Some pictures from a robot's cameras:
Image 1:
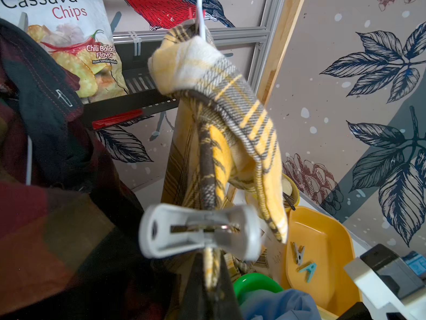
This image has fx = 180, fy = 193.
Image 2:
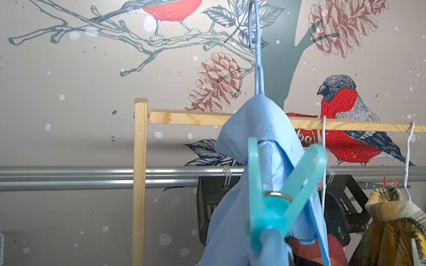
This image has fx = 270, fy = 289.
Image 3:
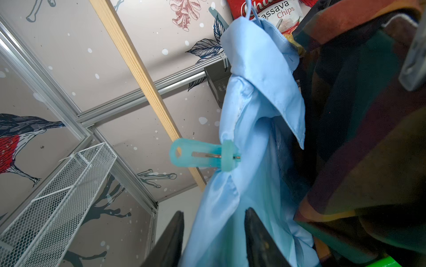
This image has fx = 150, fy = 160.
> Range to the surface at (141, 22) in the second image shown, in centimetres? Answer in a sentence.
The distance between the lens and the surface at (141, 22) in the second image shown is 58.8 cm.
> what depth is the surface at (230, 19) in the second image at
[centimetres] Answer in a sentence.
Along the camera's viewing axis, the surface at (230, 19) in the second image is 61.3 cm out.
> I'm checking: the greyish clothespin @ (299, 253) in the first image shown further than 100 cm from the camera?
no
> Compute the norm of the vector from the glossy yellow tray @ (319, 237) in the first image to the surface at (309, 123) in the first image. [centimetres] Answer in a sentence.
The surface at (309, 123) in the first image lies at a distance from the glossy yellow tray @ (319, 237) in the first image of about 34.3 cm.
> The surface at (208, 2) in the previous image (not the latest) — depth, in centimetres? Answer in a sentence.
The distance between the camera and the surface at (208, 2) in the previous image (not the latest) comes out to 59.8 cm.
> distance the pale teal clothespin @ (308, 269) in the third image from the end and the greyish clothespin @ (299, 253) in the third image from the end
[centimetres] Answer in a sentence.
The direct distance between the pale teal clothespin @ (308, 269) in the third image from the end and the greyish clothespin @ (299, 253) in the third image from the end works out to 4.2 cm.
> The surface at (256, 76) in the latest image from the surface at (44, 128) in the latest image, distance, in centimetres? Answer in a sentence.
The real-world distance between the surface at (256, 76) in the latest image and the surface at (44, 128) in the latest image is approximately 51.6 cm.
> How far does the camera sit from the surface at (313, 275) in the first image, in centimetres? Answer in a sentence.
In camera coordinates, the surface at (313, 275) in the first image has a depth of 49.6 cm.
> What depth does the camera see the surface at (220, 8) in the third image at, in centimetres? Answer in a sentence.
As far as I can tell, the surface at (220, 8) in the third image is 43.1 cm from the camera.
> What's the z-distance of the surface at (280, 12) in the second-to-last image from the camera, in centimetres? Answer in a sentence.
The image puts the surface at (280, 12) in the second-to-last image at a depth of 62.4 cm.
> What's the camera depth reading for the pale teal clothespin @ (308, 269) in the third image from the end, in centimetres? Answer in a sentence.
The pale teal clothespin @ (308, 269) in the third image from the end appears at a camera distance of 49.9 cm.
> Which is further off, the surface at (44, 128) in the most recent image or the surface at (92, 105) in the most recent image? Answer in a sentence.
When the surface at (44, 128) in the most recent image and the surface at (92, 105) in the most recent image are compared by camera distance, the farther is the surface at (92, 105) in the most recent image.
